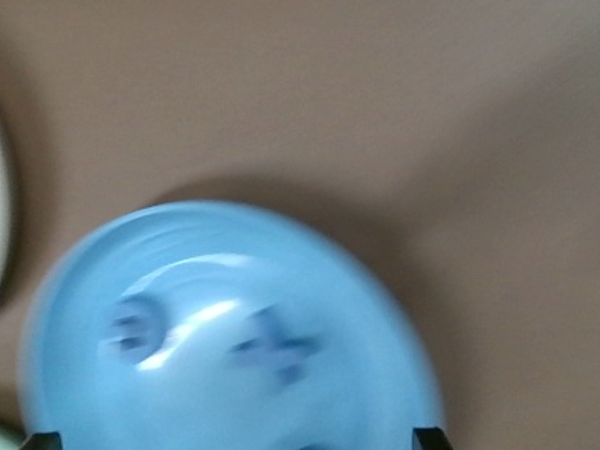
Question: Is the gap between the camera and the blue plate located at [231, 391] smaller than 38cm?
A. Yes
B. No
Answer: A. Yes

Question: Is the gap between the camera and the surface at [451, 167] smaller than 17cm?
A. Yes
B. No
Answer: B. No

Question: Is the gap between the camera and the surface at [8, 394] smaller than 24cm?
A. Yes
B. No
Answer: B. No

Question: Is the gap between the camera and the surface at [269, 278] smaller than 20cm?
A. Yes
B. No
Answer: B. No

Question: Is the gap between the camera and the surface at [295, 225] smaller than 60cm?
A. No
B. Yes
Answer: B. Yes

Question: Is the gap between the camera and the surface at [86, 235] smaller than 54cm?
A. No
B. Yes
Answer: B. Yes

